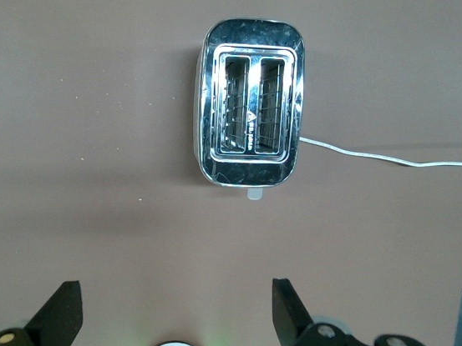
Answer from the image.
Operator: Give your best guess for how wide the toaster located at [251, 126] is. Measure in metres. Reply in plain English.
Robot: Close to 0.160 meters.
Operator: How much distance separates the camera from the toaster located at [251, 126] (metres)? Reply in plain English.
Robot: Its depth is about 0.481 meters.
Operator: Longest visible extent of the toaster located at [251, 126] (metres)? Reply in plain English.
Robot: Around 0.244 meters long.
